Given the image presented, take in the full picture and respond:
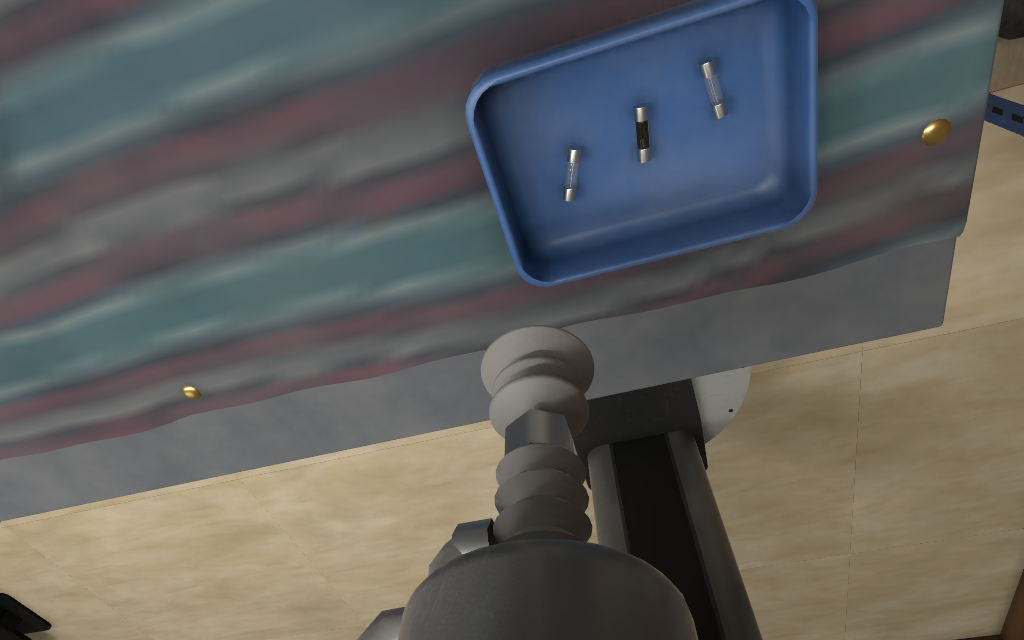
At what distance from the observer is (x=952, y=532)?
1.629 m

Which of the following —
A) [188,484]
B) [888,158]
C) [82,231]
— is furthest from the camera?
[188,484]

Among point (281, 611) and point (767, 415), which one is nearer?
point (767, 415)

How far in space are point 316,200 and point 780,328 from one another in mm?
214

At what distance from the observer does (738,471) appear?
149.6 centimetres

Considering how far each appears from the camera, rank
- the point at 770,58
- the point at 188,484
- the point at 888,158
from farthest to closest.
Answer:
1. the point at 188,484
2. the point at 888,158
3. the point at 770,58

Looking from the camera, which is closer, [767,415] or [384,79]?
[384,79]

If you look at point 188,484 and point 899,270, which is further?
point 188,484

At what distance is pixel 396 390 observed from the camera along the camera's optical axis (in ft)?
0.947

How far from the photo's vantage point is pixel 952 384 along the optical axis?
1.314 meters

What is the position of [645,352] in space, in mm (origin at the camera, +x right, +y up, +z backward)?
(64, -16, -272)

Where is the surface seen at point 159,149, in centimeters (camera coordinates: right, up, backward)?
(-13.6, 6.6, -21.8)

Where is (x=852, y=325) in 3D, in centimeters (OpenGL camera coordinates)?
(15.8, -0.3, -26.1)

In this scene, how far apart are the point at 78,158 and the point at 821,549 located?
197.5 centimetres

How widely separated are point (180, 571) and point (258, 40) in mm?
2088

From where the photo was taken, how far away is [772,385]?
4.347 ft

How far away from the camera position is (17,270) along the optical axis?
250 mm

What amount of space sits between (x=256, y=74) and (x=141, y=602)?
7.628 feet

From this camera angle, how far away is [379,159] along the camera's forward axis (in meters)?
0.219

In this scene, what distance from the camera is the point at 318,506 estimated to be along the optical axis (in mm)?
1608

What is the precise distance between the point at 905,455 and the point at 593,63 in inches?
65.14

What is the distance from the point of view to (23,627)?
2008mm

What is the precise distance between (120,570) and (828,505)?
7.114 feet
